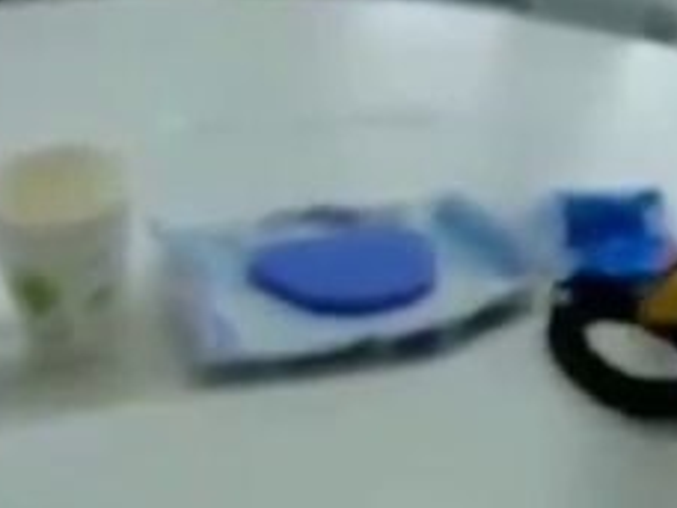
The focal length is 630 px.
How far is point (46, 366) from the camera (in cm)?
25.7
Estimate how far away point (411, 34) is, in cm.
86.4
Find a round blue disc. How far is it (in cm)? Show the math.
Location: (357, 271)
Edge pixels: (247, 270), (435, 270)
Size in pixels = 435 - 247 = 188 px
Real size ≈ 10.0 cm
Depth = focal length * real size / size in pixels = 630 * 10.0 / 188 = 33.5 cm
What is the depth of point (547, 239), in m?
0.406
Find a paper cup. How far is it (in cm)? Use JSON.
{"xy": [54, 206], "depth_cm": 22.7}
